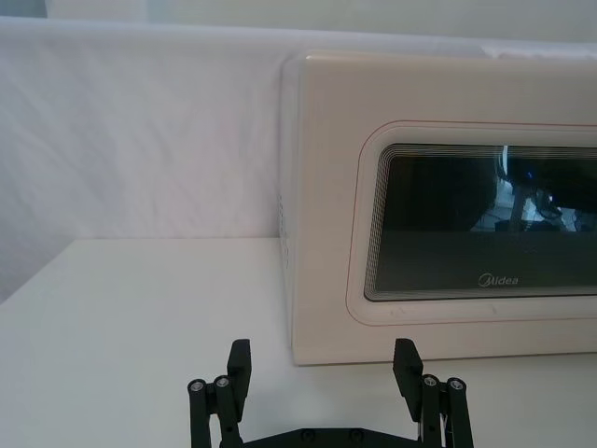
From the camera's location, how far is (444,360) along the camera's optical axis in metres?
0.337

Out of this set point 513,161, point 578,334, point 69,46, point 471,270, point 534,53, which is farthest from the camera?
point 534,53

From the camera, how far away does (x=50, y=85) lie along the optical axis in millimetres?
461

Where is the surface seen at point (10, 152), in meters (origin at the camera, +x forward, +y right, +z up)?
(0.488, -0.388, 0.095)

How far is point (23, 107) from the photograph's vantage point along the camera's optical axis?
46.8cm

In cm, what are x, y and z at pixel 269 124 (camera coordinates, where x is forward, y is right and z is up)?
(51.2, -4.6, 13.8)

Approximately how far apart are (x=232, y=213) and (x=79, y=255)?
0.215m

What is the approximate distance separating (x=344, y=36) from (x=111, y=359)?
1.530 ft

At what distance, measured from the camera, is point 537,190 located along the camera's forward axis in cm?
26.7

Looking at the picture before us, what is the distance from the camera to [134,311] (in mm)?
400

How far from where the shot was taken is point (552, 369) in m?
0.336

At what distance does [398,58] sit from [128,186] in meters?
0.435

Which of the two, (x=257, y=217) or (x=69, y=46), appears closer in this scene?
(x=69, y=46)

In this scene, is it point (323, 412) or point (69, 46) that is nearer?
point (323, 412)

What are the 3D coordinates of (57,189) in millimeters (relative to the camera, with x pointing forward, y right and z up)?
(514, -343, 49)

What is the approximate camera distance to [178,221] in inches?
21.88

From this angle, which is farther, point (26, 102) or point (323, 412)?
point (26, 102)

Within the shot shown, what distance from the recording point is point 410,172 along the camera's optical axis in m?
0.248

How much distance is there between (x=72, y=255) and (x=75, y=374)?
0.233 meters

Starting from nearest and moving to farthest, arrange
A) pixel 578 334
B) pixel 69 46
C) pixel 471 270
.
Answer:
pixel 471 270 → pixel 578 334 → pixel 69 46

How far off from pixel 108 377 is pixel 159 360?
0.139 ft

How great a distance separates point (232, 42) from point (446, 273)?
1.235ft

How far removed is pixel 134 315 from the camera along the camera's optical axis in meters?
0.394
